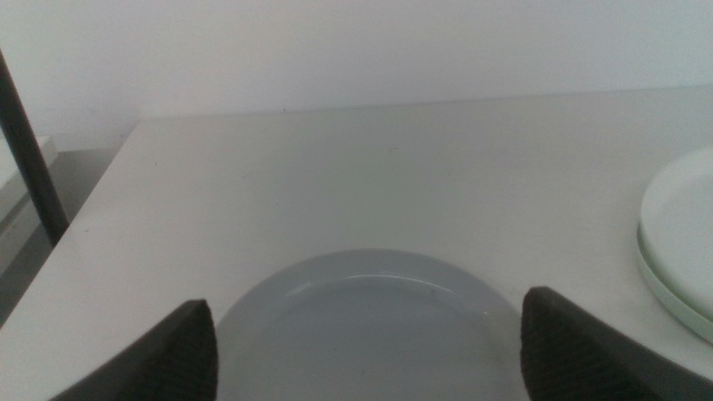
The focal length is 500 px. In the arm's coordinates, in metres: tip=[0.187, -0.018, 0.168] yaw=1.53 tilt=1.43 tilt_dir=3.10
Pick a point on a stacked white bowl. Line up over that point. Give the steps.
Stacked white bowl: pixel (681, 217)
Where the gripper would land: below the image
Gap right in the image: about 0.252 m
Gap up in the image: about 0.245 m
Image right, in the arm's axes = (cos(yaw), sin(yaw)) = (cos(1.53), sin(1.53)) = (0.041, 0.999)
Image up, in the arm's axes = (-sin(yaw), cos(yaw)) = (-0.999, 0.041)
Move = gap right * image right + gap up * image up = 0.252 * (0.041, 0.999) + 0.245 * (-0.999, 0.041) = (-0.234, 0.262) m
New position = tip + move = (0.187, -0.018) + (-0.234, 0.262) = (-0.047, 0.244) m
Distance to move = sqrt((-0.234)^2 + 0.262^2) = 0.351 m
Lined up to begin with (within 0.02 m)? 0.351 >= 0.02, so no
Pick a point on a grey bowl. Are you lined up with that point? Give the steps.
Grey bowl: pixel (368, 328)
Where the gripper would land: below the image
Gap right in the image: about 0.002 m
Gap up in the image: about 0.143 m
Image right, in the arm's axes = (cos(yaw), sin(yaw)) = (cos(1.53), sin(1.53)) = (0.041, 0.999)
Image up, in the arm's axes = (-sin(yaw), cos(yaw)) = (-0.999, 0.041)
Move = gap right * image right + gap up * image up = 0.002 * (0.041, 0.999) + 0.143 * (-0.999, 0.041) = (-0.143, 0.008) m
New position = tip + move = (0.187, -0.018) + (-0.143, 0.008) = (0.044, -0.010) m
Distance to move = sqrt((-0.143)^2 + 0.008^2) = 0.143 m
Lined up (within 0.02 m)? 0.143 >= 0.02, so no
